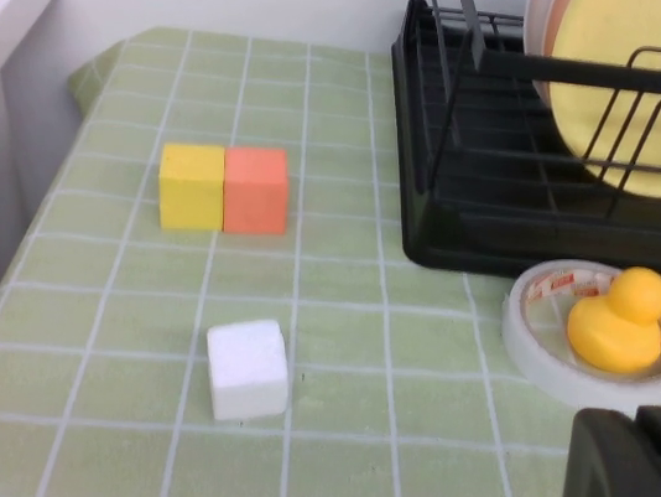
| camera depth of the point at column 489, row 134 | 55.7 cm |
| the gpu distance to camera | no gpu in this image |
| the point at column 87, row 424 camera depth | 34.4 cm |
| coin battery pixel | not found |
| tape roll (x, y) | column 547, row 361 |
